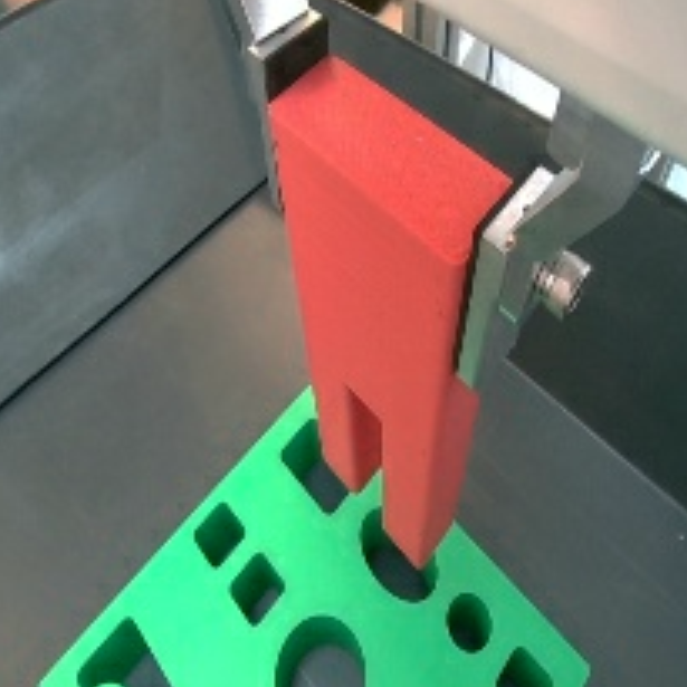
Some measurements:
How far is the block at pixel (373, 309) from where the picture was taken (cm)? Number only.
13.9
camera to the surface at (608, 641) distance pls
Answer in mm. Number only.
341
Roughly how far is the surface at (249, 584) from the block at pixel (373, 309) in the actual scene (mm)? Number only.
253
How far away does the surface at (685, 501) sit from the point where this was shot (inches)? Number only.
14.9
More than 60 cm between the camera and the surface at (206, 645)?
no
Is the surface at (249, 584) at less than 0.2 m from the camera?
no
